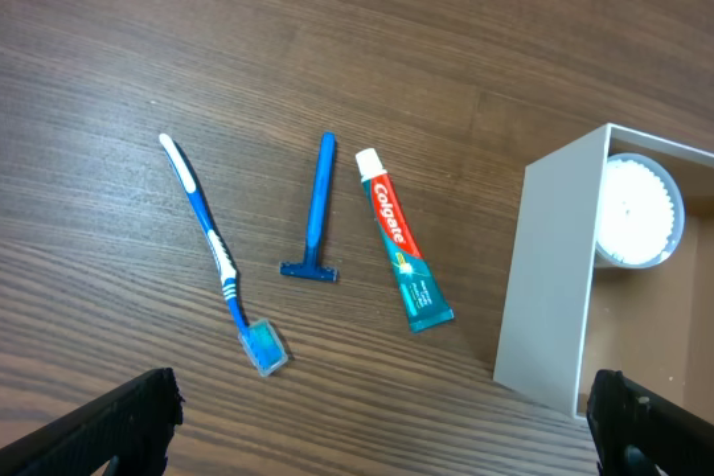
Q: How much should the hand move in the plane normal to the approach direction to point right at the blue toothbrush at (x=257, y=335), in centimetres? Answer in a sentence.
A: To center the blue toothbrush at (x=257, y=335) on the tool axis, the gripper moves 9.0 centimetres to the left and 12.2 centimetres down.
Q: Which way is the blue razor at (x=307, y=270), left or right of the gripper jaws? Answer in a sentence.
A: With the gripper as reference, the blue razor at (x=307, y=270) sits to the left.
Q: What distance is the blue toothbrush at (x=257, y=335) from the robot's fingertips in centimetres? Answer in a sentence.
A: The blue toothbrush at (x=257, y=335) is located 22.9 centimetres from the end effector's fingertips.
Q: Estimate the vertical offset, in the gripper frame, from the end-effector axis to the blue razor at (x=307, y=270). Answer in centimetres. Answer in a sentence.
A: In the gripper frame, the vertical correction needed to align with the blue razor at (x=307, y=270) is 8.8 centimetres down.
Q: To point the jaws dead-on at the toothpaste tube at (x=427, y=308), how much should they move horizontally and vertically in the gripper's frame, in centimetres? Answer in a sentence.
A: In gripper coordinates, pointing the fingers straight at the toothpaste tube at (x=427, y=308) calls for a shift of 3.3 centimetres to the right and 12.0 centimetres down.
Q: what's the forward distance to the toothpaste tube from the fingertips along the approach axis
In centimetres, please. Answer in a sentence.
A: Depth-wise, along the approach, the toothpaste tube lies in front of the fingers by 20.1 centimetres.
